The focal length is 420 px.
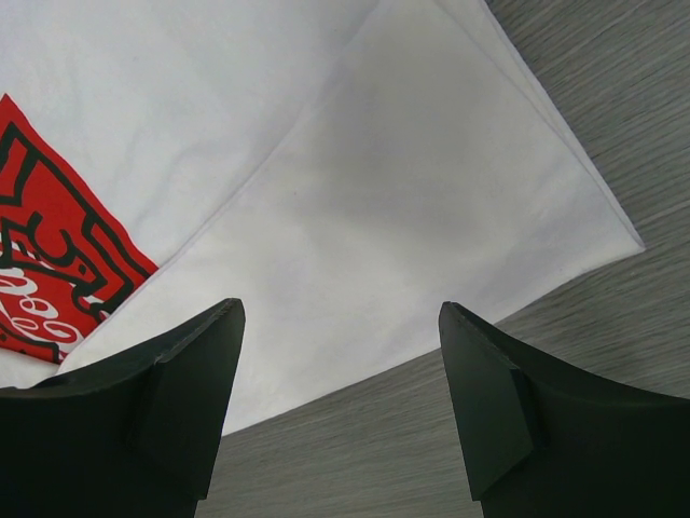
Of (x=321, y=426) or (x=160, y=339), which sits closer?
(x=160, y=339)

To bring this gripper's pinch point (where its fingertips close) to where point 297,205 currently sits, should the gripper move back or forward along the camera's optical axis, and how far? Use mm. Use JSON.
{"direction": "forward", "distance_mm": 55}

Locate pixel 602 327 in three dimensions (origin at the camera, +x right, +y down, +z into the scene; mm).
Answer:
(112, 30, 184)

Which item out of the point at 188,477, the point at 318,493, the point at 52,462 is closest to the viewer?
the point at 52,462

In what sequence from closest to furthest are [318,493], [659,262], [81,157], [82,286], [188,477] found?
[188,477], [659,262], [81,157], [82,286], [318,493]

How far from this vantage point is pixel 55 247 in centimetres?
28.5

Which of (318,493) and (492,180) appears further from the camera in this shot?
(318,493)

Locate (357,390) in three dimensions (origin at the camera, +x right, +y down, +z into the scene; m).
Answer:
(0.006, 0.079, 0.252)

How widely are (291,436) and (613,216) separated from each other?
240 millimetres

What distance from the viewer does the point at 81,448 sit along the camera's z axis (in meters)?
0.060

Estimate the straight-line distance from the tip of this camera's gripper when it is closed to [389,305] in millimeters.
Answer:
68

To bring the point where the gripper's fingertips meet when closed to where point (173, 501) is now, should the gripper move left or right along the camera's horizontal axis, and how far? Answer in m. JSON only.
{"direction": "left", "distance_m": 0.036}

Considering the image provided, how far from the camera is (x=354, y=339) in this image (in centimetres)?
22.9

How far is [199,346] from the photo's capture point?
10.7 centimetres

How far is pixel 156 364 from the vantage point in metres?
0.087

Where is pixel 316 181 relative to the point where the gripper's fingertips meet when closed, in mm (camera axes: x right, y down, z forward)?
(-11, -53, 46)

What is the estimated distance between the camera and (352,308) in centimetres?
22.1

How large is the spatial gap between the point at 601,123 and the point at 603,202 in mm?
28

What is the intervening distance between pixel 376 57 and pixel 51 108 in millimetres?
188

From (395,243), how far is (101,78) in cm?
16.9

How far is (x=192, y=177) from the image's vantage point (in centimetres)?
22.0

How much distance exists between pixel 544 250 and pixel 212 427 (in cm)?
13.5

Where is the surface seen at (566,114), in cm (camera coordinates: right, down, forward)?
(8.0, -5.2, 15.3)

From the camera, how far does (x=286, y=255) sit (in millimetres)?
220

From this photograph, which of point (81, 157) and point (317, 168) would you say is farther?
point (81, 157)

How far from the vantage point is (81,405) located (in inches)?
2.36

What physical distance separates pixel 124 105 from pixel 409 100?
147 millimetres
